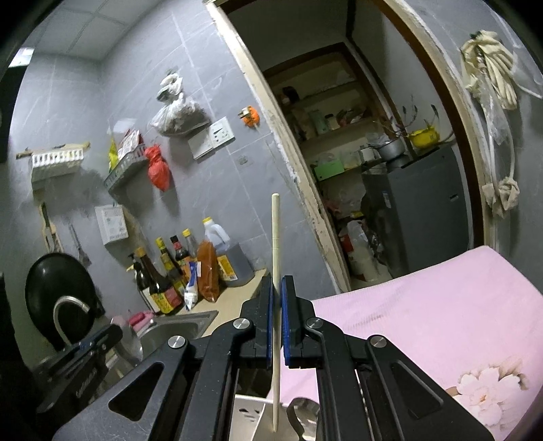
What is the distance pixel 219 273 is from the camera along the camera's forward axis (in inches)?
27.30

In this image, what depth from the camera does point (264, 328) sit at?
85mm

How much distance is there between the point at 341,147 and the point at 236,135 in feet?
4.667

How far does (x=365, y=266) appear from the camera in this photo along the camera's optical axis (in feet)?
5.046

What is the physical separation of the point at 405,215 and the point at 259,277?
769mm

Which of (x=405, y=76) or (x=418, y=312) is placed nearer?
(x=418, y=312)

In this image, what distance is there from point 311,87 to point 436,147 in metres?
1.311

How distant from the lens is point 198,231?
76.8 cm

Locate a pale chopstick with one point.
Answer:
(276, 237)

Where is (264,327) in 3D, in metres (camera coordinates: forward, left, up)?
(0.085, 0.004, -0.044)

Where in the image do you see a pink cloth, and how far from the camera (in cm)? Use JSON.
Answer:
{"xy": [424, 322], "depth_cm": 23.1}

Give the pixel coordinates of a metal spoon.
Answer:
[302, 414]

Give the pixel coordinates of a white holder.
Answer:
(251, 417)

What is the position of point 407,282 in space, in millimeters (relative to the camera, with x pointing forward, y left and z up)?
(336, -262, -103)

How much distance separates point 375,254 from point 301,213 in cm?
119.3

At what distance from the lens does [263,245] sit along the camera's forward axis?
2.368 ft

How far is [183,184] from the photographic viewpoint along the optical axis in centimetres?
72.7

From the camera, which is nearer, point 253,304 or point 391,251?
point 253,304

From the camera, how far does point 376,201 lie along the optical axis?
121.8 cm

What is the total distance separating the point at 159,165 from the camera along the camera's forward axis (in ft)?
2.178

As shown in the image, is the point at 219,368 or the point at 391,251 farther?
the point at 391,251
